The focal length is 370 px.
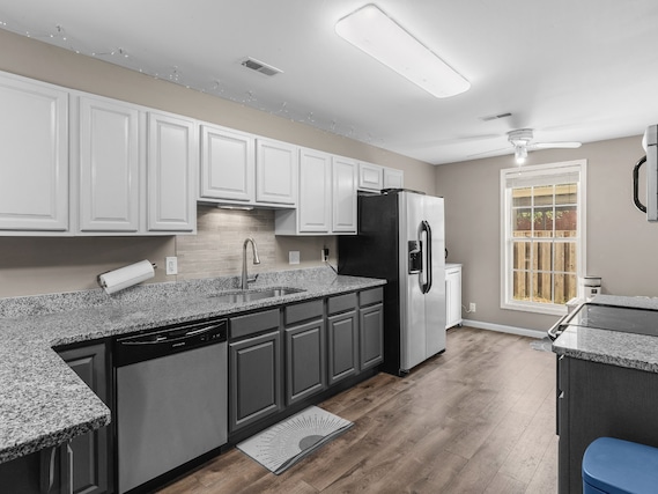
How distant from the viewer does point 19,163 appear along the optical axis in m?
1.79

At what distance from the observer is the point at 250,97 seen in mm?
3053

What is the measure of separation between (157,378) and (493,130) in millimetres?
3924

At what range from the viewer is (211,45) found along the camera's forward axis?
7.33 feet

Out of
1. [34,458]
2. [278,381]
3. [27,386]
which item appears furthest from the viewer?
[278,381]

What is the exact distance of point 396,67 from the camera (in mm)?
2335

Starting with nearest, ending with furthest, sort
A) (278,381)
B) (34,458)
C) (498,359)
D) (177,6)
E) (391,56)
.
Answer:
1. (34,458)
2. (177,6)
3. (391,56)
4. (278,381)
5. (498,359)

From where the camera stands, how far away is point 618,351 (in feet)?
4.55

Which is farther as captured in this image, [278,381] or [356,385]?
[356,385]

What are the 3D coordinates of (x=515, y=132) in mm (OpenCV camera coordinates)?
(1984, -1224, 4082)

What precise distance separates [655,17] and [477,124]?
1833mm

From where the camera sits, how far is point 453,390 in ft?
11.0

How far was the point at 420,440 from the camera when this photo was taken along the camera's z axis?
2546mm

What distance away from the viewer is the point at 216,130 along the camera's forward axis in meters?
2.62

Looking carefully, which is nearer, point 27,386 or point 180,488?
point 27,386

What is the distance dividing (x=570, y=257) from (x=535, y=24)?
11.9ft

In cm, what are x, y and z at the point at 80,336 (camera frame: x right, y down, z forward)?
(-113, 41, 165)

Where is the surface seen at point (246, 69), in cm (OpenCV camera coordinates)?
(-57, -122, 256)

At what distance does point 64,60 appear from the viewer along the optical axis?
219cm

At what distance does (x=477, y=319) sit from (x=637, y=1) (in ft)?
14.2

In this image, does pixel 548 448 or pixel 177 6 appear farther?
pixel 548 448

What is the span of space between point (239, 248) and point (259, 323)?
0.91 meters

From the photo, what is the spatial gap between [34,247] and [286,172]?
181 cm
